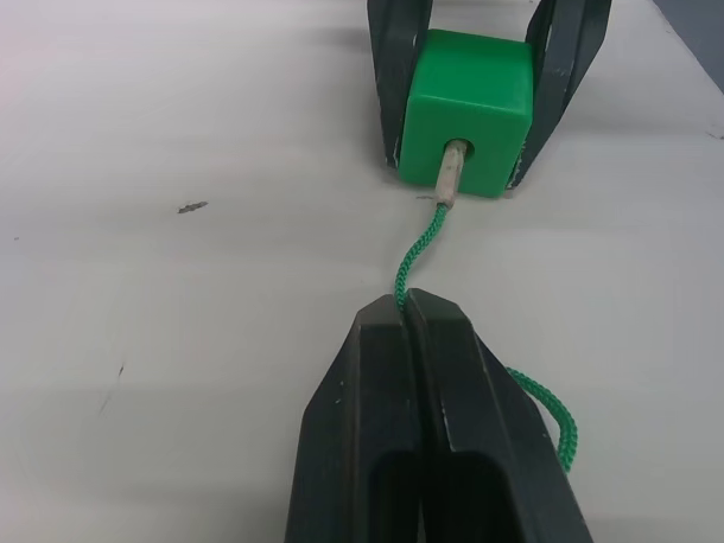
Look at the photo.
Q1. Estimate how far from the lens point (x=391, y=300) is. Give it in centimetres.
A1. It's 8.7 cm away.

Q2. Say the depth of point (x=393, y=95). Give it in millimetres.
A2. 117 mm from the camera.

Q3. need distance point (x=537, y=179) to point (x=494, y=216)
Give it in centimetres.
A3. Approximately 1.9 cm.

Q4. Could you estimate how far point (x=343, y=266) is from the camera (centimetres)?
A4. Roughly 10.8 cm.

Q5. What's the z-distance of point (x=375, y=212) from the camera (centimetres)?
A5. Roughly 11.8 cm.

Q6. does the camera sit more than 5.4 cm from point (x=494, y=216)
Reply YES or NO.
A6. YES.

